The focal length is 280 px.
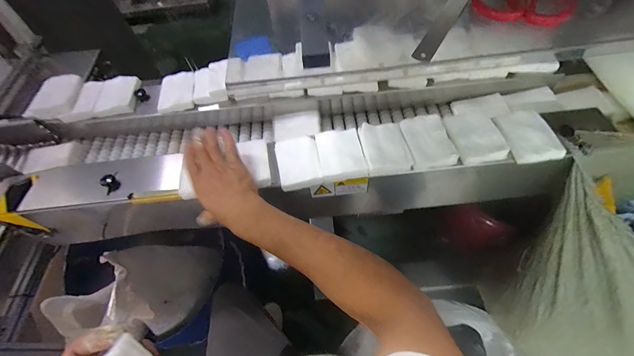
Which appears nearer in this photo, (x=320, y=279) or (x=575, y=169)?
(x=320, y=279)

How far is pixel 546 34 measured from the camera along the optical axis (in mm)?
569

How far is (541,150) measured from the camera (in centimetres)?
46.4

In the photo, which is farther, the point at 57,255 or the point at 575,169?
the point at 57,255

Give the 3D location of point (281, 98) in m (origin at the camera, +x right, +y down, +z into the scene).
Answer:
(-0.076, -0.170, 0.606)

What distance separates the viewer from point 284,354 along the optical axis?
2.005ft

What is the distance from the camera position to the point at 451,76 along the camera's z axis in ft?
1.90

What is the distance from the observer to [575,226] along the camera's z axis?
1.770 ft

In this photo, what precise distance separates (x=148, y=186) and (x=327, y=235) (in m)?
0.40

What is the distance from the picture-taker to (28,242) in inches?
33.74

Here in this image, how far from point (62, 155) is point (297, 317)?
1249 millimetres

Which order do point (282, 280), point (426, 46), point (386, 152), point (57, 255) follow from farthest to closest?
point (282, 280) > point (57, 255) > point (386, 152) > point (426, 46)

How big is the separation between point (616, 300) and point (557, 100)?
1.398ft

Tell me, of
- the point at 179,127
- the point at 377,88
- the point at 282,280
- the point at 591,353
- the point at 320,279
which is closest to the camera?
the point at 320,279

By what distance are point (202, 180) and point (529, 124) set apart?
21.90 inches

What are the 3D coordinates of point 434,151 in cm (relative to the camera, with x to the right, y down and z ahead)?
(19.6, -4.5, 47.2)

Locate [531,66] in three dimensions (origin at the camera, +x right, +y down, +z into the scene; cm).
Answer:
(43.0, -22.3, 56.7)

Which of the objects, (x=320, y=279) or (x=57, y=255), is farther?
(x=57, y=255)

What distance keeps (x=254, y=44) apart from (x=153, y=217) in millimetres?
683

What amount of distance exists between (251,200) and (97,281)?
945 mm

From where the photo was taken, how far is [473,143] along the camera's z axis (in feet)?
1.56

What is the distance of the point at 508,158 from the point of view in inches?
18.77

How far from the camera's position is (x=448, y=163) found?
468mm
